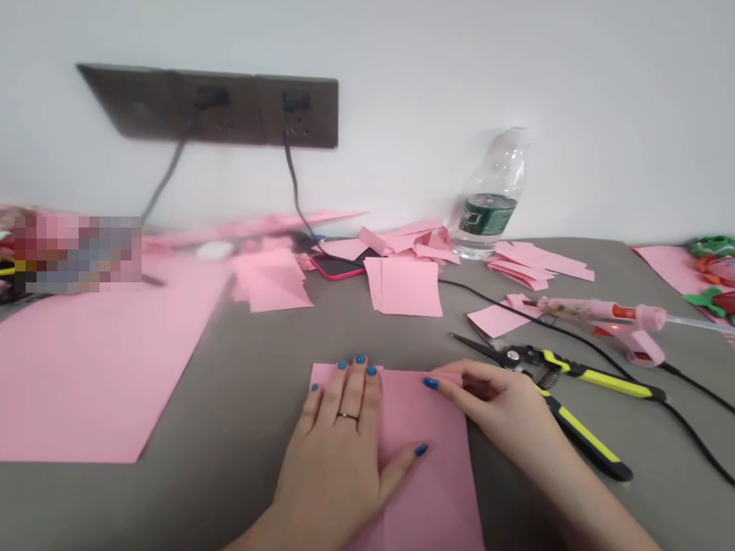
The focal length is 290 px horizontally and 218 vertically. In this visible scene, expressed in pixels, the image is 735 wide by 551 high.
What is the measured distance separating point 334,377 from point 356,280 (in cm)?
15.8

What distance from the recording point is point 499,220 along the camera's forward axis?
38.0 cm

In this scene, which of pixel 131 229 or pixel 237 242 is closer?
pixel 131 229

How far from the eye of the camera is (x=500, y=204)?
15.38 inches

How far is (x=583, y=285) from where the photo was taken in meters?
0.405

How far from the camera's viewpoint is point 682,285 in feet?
1.424

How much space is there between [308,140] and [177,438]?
1.367 feet

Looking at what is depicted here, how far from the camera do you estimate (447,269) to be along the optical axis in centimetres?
41.7

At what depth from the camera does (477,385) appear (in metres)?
0.280

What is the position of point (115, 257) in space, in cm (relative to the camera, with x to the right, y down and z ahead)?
(-31.8, -3.0, 34.7)

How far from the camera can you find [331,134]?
32.2 centimetres

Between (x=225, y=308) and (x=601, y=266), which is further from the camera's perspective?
(x=601, y=266)

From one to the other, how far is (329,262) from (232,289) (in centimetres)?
13.5

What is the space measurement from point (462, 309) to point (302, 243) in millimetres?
264

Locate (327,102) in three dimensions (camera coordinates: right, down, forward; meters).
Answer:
(-0.043, -0.243, 0.296)

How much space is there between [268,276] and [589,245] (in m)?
0.516

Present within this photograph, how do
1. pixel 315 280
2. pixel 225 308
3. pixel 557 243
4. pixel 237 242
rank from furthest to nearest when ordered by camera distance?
pixel 557 243
pixel 237 242
pixel 315 280
pixel 225 308

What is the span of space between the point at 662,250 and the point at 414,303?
0.469m

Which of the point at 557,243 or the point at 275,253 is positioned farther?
the point at 557,243

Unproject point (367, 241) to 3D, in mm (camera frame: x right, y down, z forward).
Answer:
(-1, -71, 445)

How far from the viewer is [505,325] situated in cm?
34.4

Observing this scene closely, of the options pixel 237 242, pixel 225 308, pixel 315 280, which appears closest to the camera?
pixel 225 308

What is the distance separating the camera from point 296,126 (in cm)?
31.1
